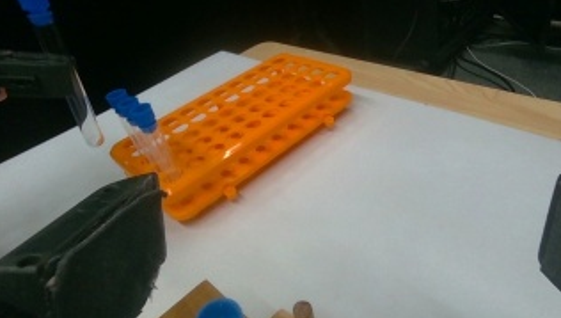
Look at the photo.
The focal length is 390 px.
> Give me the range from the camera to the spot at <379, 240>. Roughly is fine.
292 millimeters
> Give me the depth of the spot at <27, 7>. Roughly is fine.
259 millimeters
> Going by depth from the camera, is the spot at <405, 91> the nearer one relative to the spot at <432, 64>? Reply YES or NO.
YES
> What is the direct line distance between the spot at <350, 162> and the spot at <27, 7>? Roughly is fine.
274 millimeters
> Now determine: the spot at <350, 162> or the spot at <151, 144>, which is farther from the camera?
The spot at <350, 162>
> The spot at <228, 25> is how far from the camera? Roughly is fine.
1460 millimeters
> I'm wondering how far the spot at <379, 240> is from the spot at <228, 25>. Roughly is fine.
1321 millimeters
